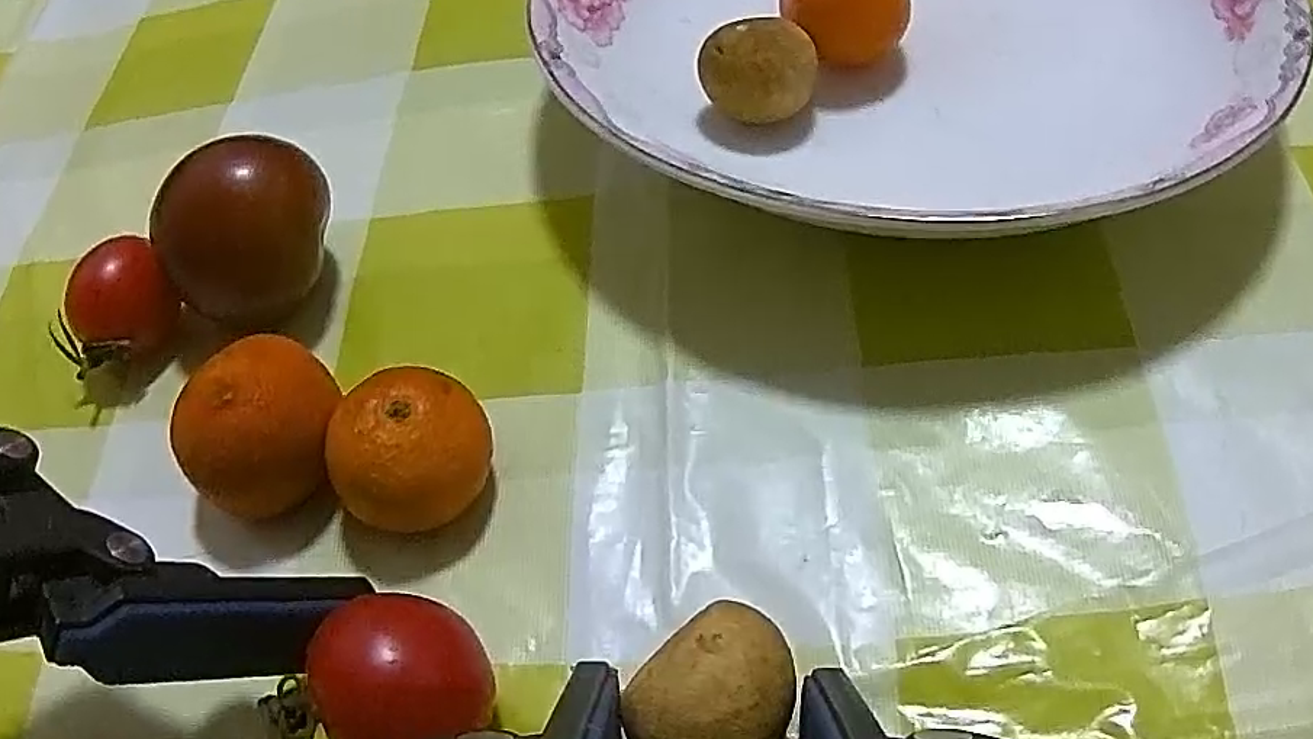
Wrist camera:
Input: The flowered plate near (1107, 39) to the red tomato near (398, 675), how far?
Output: 215 mm
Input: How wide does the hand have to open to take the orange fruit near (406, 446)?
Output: 30 mm
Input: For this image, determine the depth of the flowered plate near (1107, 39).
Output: 242 mm
